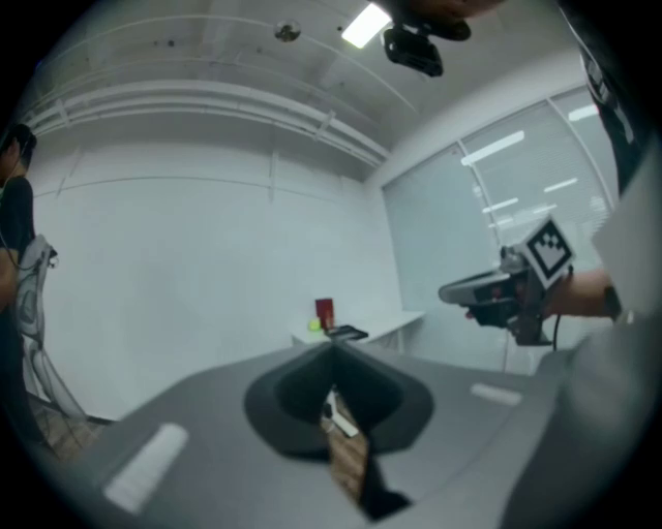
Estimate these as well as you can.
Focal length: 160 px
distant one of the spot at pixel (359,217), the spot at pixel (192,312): The spot at pixel (359,217).
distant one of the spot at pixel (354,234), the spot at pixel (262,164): The spot at pixel (354,234).
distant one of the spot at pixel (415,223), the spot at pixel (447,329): The spot at pixel (415,223).
